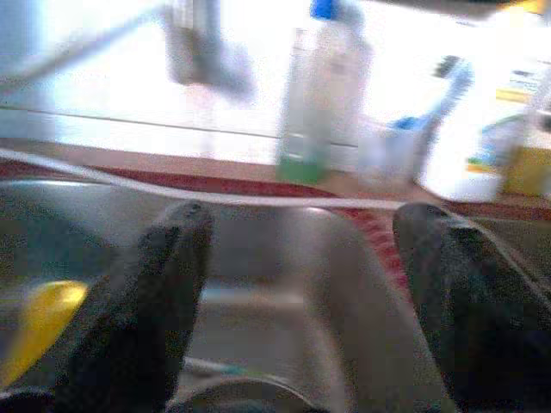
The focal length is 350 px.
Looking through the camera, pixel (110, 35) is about 38 cm away.
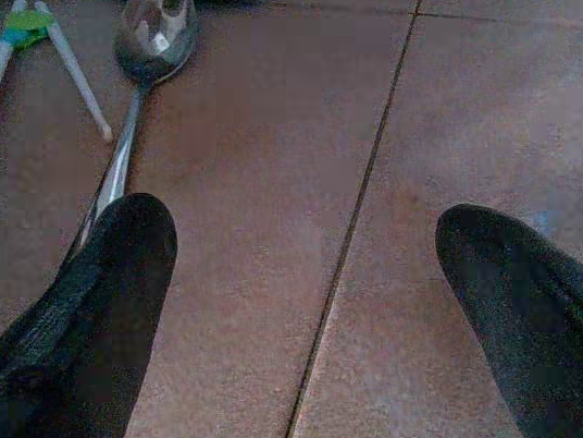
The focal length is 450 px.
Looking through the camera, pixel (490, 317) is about 8 cm away.
